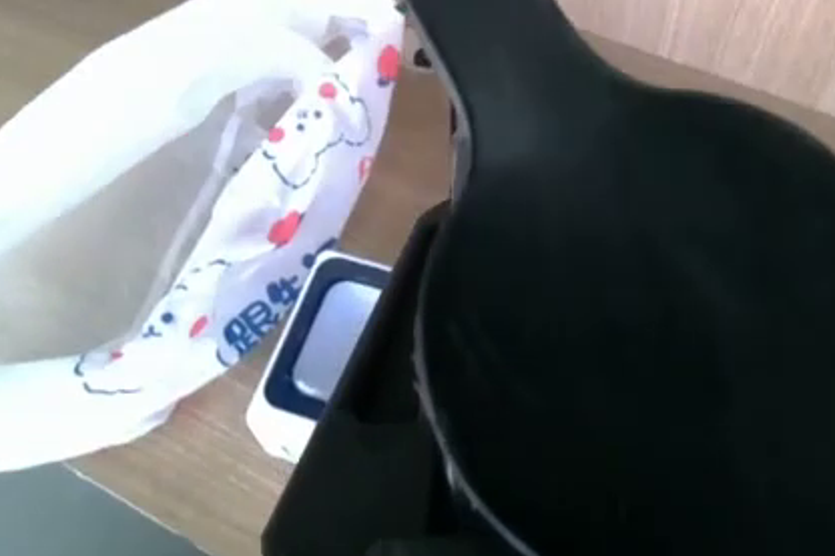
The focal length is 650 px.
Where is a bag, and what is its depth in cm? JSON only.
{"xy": [93, 269], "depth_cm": 43.0}
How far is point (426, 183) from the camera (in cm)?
46.8
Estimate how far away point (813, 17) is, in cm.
45.0
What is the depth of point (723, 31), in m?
0.496
